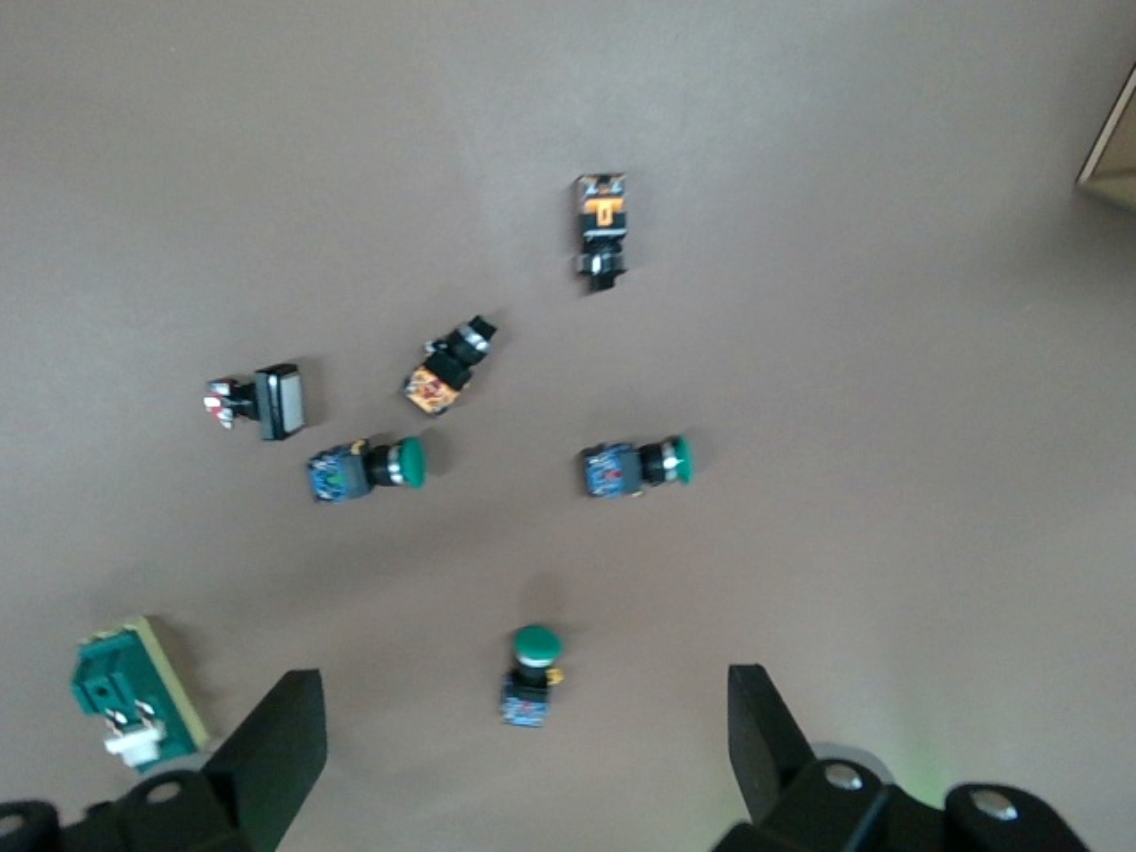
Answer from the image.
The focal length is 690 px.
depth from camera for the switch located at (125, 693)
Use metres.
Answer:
0.503 m
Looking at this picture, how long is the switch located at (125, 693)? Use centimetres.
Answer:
10.9 cm
